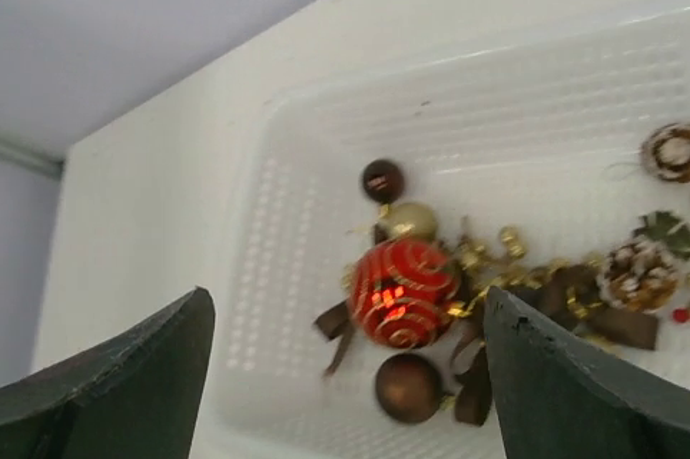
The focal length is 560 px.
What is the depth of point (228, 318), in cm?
40.1
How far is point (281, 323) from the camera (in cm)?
43.1
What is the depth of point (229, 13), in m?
0.639
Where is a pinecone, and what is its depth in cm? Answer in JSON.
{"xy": [676, 150], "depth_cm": 32.0}
